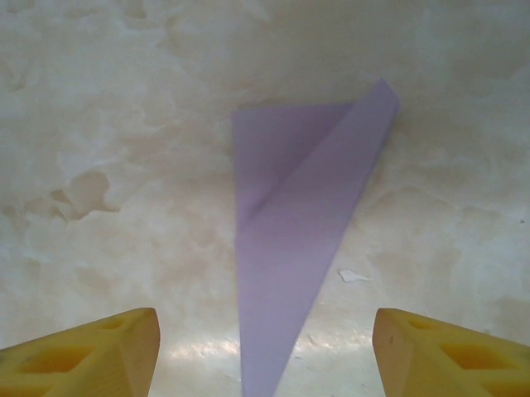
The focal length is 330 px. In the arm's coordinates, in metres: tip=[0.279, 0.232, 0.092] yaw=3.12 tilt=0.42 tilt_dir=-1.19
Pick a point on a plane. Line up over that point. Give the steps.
Plane: pixel (298, 232)
Spot straight below the gripper: (293, 257)
Error right in the image ≈ 0.003 m
Error up in the image ≈ 0.013 m
Image right, in the arm's axes = (cos(yaw), sin(yaw)) = (cos(3.12), sin(3.12)) = (-1.000, 0.022)
Image up, in the arm's axes = (-sin(yaw), cos(yaw)) = (-0.022, -1.000)
Move = error right × image right + error up × image up = 0.003 × (-1.000, 0.022) + 0.013 × (-0.022, -1.000) = (-0.003, -0.013) m
Goal = tip + move = (0.279, 0.232) + (-0.003, -0.013) = (0.276, 0.219) m
Length of the move = √((-0.003)² + (-0.013)²) = 0.013 m
Lined up already (within 0.02 m)? 0.013 < 0.02, so yes
